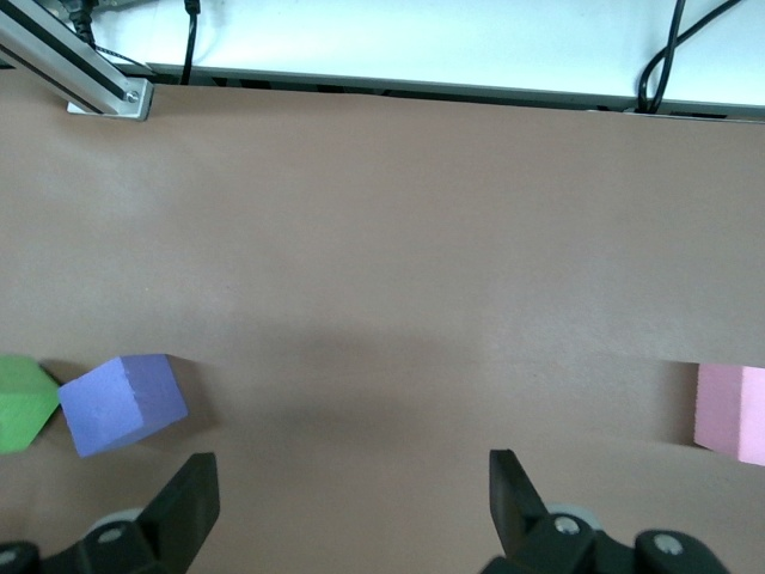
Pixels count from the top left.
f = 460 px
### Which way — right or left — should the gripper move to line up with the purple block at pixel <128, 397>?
left

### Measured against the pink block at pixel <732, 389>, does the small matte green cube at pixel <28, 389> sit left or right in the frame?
left

